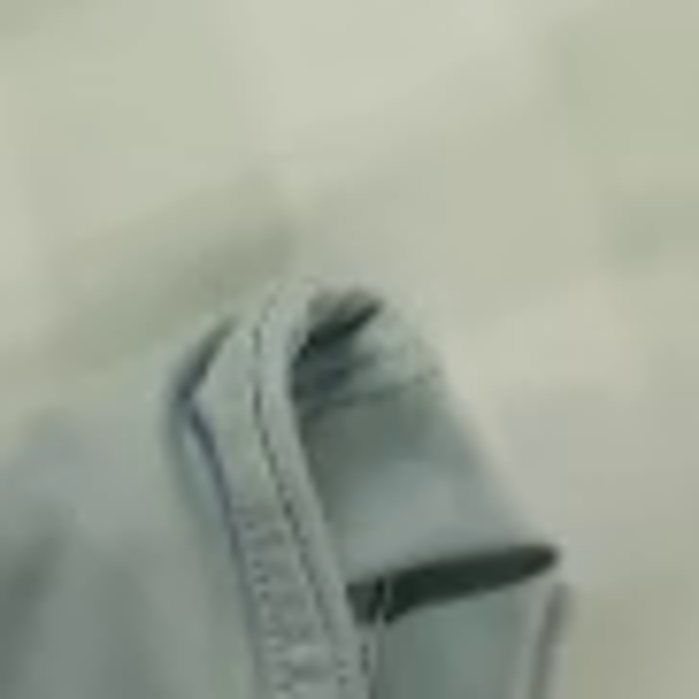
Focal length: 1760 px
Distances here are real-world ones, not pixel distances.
how far is it point column 672, row 72 to point column 203, row 72
Roughly is fine. 3 in
Camera-to-point column 257, row 241 range? Roughly is fine. 10 in
What is the distance between the camera and point column 357, row 195? Roughly is fine. 10 in
So how far away from us is point column 572, row 533 in this picture? Roughly is fine. 9 in
Is point column 203, row 72 nearer the camera than point column 618, row 464, or is it the reverse? point column 618, row 464
